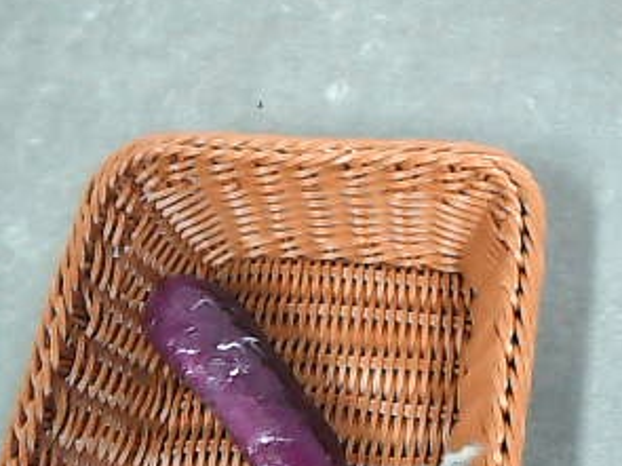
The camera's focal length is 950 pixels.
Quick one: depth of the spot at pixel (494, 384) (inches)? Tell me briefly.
Maybe 13.5 inches.

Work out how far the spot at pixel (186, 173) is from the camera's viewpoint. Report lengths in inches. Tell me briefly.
Looks like 16.6 inches.

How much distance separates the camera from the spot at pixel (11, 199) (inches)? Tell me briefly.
19.9 inches or so.

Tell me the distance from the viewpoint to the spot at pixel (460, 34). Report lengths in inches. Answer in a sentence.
The spot at pixel (460, 34) sits about 19.5 inches away.

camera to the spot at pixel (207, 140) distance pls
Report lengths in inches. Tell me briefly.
Close to 16.4 inches.

